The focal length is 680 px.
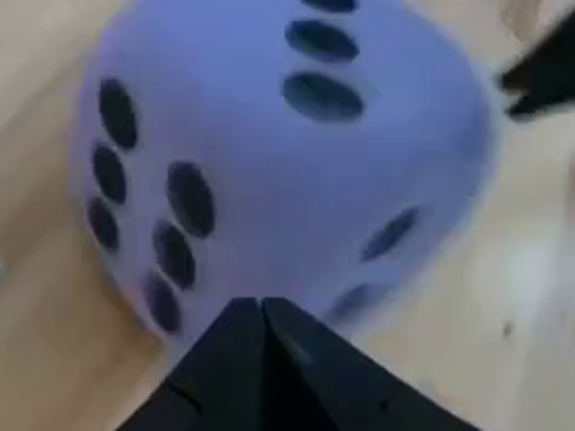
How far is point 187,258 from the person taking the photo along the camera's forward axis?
14.4 centimetres

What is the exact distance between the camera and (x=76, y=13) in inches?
8.82

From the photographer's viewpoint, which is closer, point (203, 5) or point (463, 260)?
point (203, 5)

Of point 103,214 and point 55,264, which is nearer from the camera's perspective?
point 103,214

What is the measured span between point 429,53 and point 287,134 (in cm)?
4.2

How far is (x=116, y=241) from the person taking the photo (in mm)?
162

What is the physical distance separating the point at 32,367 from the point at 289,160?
0.096 m

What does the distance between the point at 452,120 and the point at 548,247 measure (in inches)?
8.42

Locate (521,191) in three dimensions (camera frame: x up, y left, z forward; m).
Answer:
(0.011, -0.110, 0.336)

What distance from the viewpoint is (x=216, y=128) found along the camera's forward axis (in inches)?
5.05

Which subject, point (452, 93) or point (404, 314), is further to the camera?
point (404, 314)

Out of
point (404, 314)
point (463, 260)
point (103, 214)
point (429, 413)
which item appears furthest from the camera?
point (463, 260)

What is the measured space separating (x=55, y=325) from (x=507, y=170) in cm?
23.4

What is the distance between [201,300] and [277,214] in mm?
30

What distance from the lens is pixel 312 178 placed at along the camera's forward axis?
0.126m

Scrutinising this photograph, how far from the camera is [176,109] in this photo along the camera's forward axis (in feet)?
0.433

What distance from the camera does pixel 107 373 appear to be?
7.24 inches

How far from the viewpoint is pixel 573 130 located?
38.8 cm

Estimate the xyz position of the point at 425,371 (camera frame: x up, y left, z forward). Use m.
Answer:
(-0.057, -0.049, 0.255)

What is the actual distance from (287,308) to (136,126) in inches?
2.31

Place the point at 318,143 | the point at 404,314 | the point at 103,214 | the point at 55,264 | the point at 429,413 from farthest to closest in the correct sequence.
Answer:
the point at 404,314 → the point at 55,264 → the point at 103,214 → the point at 318,143 → the point at 429,413

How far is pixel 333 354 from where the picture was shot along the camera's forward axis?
0.085m

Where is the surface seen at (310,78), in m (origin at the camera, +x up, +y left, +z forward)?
(0.027, -0.004, 0.134)
